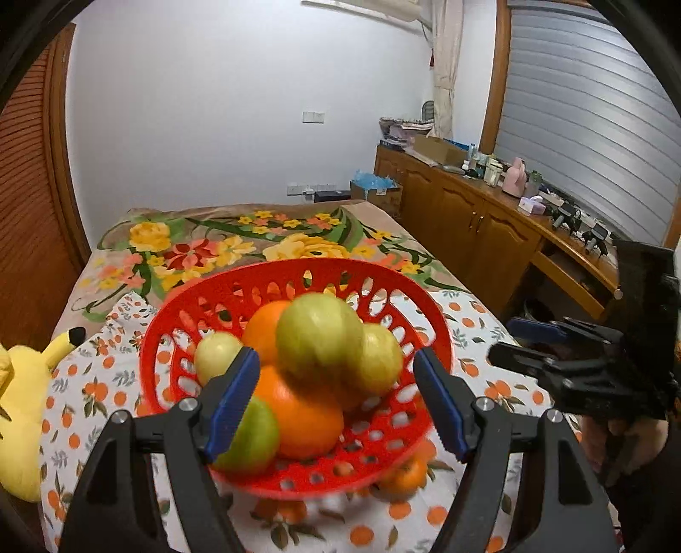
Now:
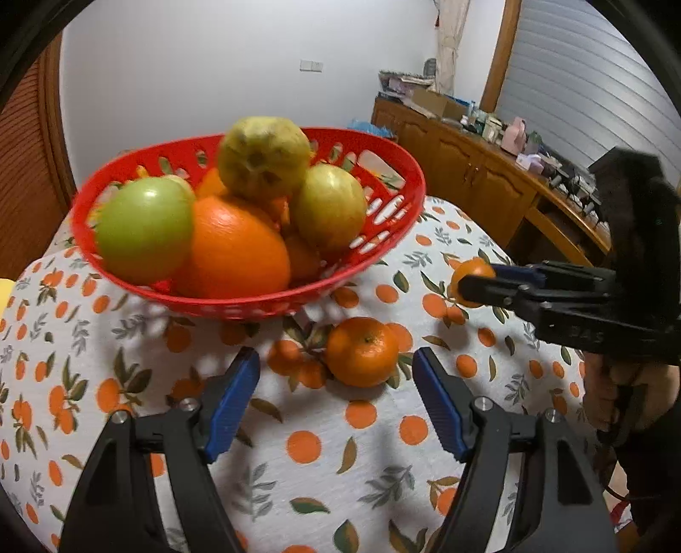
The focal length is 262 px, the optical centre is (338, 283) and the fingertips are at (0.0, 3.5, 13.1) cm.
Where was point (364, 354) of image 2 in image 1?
[403, 478]
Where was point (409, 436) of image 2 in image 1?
[433, 520]
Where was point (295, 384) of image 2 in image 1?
[351, 495]
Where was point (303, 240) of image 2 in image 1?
[348, 387]
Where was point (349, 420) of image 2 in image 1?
[392, 515]
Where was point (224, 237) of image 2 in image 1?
[300, 423]
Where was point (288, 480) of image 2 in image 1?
out of view
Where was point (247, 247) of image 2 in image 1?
[317, 426]
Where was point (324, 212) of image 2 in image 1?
[371, 380]
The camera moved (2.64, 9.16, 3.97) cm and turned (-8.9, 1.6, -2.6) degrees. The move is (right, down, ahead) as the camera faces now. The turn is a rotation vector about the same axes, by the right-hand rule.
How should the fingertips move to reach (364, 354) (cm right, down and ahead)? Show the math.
In image 1: (403, 478)
Lens distortion: too large to triangulate
Estimated depth ~ 14.4 cm
Right of the camera = (x - centre x) * depth / focal length = (364 - 338) * 14.4 / 262 = 1.4 cm
Down from the camera = (y - centre y) * depth / focal length = (354 - 283) * 14.4 / 262 = 3.9 cm
Offset = (right, down, depth) - fingertips = (1.4, 3.9, 14.4) - (0.0, 3.5, 13.1) = (1.4, 0.4, 1.3) cm
Would the fingertips close on that exact spot? maybe
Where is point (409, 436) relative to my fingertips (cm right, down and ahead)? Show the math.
In image 1: (433, 520)
Lens distortion: too large to triangulate
Estimated depth ~ 14.3 cm
Right of the camera ~ 4.6 cm
Down from the camera ~ 9.9 cm
Offset = (right, down, depth) - fingertips = (4.6, 9.9, 14.3) - (0.0, 3.5, 13.1) = (4.6, 6.4, 1.2) cm
Would the fingertips close on that exact spot? no
